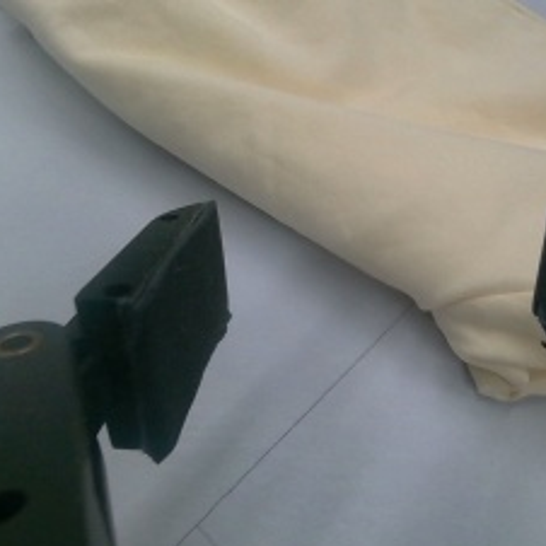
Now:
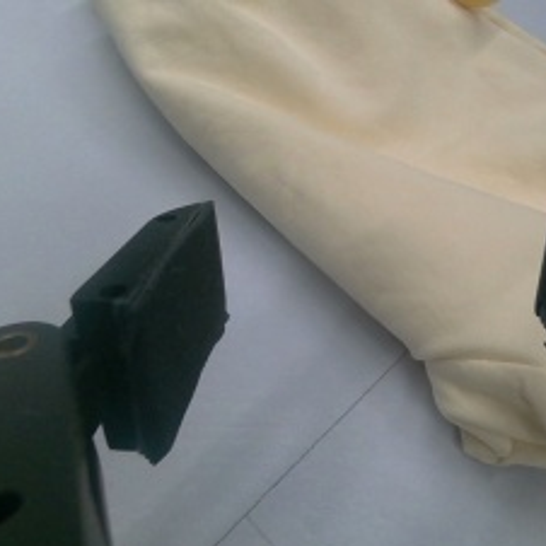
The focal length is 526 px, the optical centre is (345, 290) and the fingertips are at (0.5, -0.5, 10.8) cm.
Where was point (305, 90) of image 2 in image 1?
[252, 54]
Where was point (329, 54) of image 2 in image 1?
[268, 13]
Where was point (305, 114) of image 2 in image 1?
[260, 79]
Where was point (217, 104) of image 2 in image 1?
[168, 79]
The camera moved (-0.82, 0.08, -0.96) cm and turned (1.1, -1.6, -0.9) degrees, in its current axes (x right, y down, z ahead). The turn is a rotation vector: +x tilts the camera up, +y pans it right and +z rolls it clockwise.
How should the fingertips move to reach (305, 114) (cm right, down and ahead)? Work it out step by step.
Same point in image 1: (260, 79)
Lens distortion: small
Without the rotation = (260, 79) rotated by (-1.1, 1.6, 0.9) degrees = (279, 90)
Parallax in x = 279 − 305 = -26 px
Pixels from centre = 279 − 345 = -66 px
Depth = (focal length × move right − pixels from centre × move ahead) ÷ parallax = (526 × (-0.82) − (-66) × (-0.96)) ÷ (-26) = (-431.32 − 63.36) ÷ (-26) = -494.68 ÷ (-26) = 19.0 cm
Right of the camera = (x − centre x) × depth ÷ focal length = (305 − 345) × 19.0 ÷ 526 = -1.4 cm
Down from the camera = (y − centre y) × depth ÷ focal length = (114 − 290) × 19.0 ÷ 526 = -6.4 cm
From the fingertips = (right, down, depth) − fingertips = (-1.4, -6.4, 19.0) − (0.5, -0.5, 10.8) = (-1.9, -5.9, 8.2) cm
Would closing now pinch that exact spot? no
